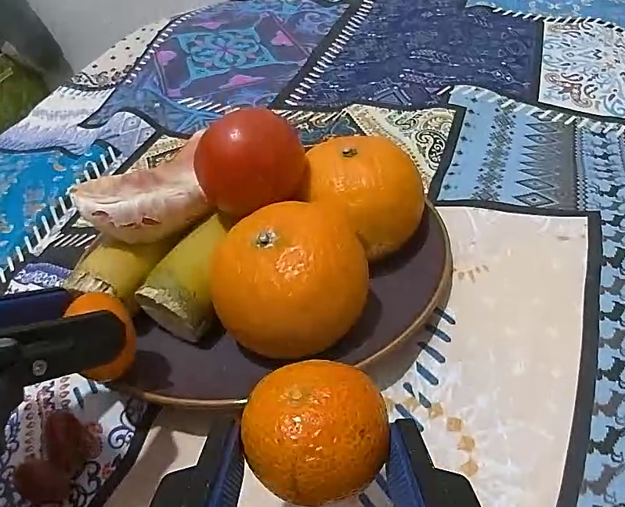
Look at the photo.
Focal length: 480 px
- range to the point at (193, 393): 178 mm
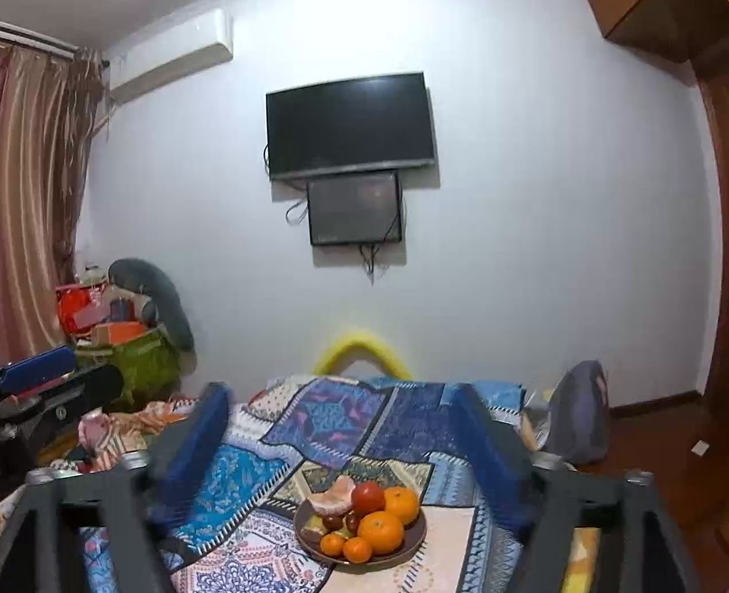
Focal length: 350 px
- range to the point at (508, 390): 758 mm
